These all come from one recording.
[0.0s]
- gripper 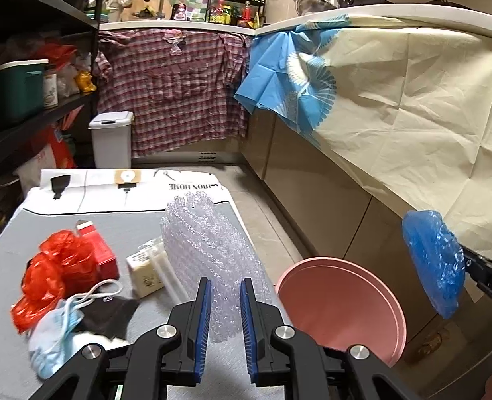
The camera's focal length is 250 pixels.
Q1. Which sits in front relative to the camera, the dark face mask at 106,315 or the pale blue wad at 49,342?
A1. The pale blue wad

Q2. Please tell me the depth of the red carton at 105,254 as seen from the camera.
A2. Approximately 10.6 inches

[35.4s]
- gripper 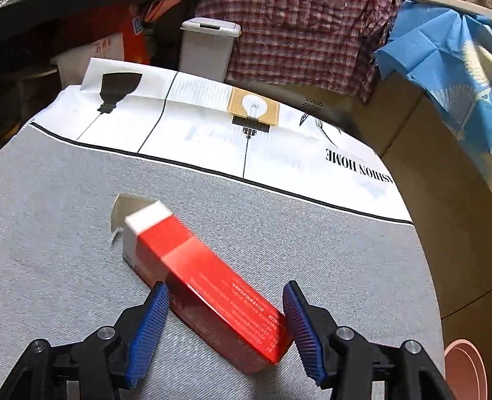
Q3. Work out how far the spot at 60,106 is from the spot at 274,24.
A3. Approximately 35.3 inches

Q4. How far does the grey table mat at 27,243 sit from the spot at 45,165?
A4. Approximately 3.0 inches

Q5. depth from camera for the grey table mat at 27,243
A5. Approximately 4.5 inches

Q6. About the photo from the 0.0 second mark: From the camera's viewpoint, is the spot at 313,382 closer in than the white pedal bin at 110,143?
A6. Yep

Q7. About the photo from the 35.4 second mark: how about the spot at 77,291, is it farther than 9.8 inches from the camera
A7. Nope

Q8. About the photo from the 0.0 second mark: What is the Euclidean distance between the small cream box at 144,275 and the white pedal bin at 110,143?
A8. Approximately 36.0 inches

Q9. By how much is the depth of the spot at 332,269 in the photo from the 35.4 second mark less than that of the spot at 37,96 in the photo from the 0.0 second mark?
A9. 11.5 inches

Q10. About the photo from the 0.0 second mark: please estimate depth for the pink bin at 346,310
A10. Approximately 17.9 inches

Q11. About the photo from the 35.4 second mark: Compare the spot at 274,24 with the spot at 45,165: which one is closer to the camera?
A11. The spot at 45,165

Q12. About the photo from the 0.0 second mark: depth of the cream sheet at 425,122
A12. Approximately 13.2 inches

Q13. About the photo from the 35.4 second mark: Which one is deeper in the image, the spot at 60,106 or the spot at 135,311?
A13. The spot at 60,106

